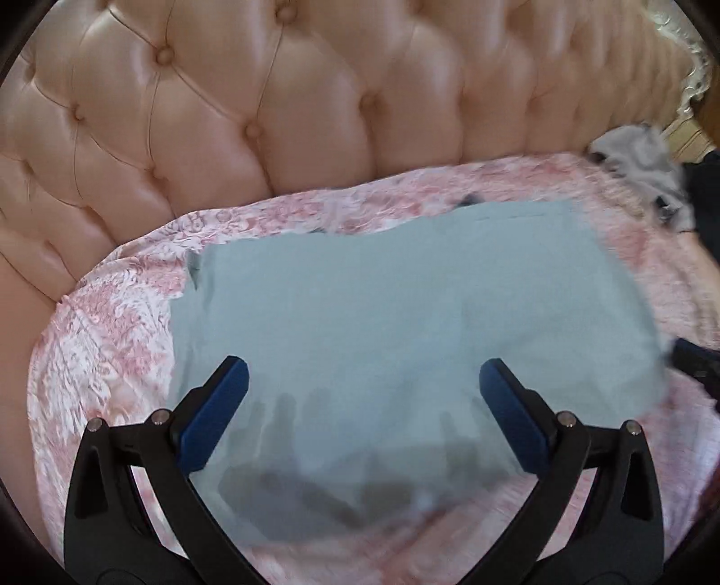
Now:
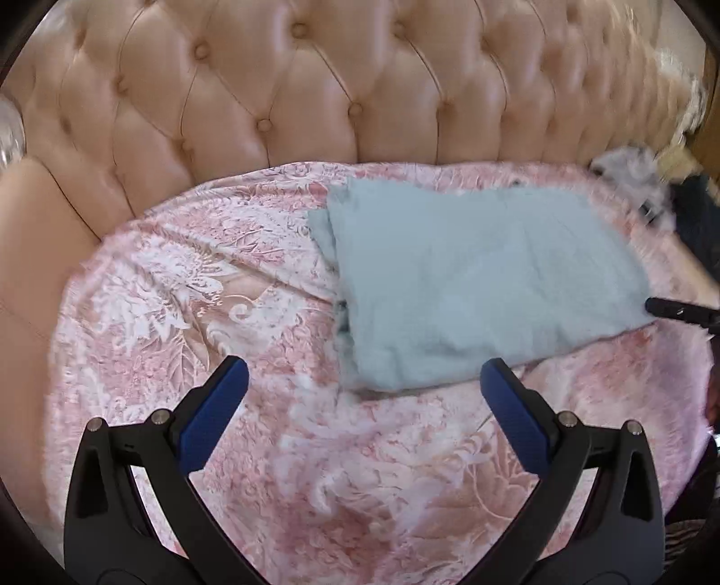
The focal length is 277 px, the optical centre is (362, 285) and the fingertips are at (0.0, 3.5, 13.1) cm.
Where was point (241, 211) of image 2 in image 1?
[131, 293]
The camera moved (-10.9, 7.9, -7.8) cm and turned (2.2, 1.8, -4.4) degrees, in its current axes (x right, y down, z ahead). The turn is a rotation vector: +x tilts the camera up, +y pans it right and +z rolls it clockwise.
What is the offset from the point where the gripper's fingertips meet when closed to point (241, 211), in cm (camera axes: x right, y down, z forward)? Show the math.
Match in image 1: (131, 293)
Lens distortion: too large to triangulate
Depth by eye ≈ 27.9 cm
Right of the camera ≈ -13.4 cm
Down from the camera ≈ -8.2 cm
Offset = (right, down, depth) - fingertips = (-13.4, -8.2, 27.9) - (0.0, 3.5, 13.1) = (-13.4, -11.7, 14.8) cm
Would the fingertips close on that exact spot? no
